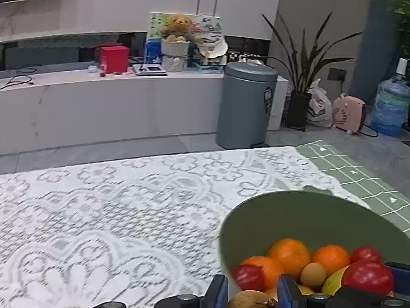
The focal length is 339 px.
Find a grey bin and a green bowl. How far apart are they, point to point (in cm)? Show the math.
Grey bin: at (246, 106), depth ≈ 149.1 cm
Green bowl: at (345, 212), depth ≈ 35.8 cm
Gap in the image plane ≈ 46.9 cm
Depth gap = 149.1 - 35.8 = 113.3 cm
Distance = √(gap in the image plane² + depth gap²) = √(46.9² + 113.3²) = 122.6 cm
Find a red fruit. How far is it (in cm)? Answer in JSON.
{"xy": [368, 276], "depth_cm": 17.7}
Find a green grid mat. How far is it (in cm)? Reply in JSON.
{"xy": [368, 181], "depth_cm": 60.7}
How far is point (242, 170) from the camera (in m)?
0.553
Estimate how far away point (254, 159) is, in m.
0.592
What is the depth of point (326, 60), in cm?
169.6
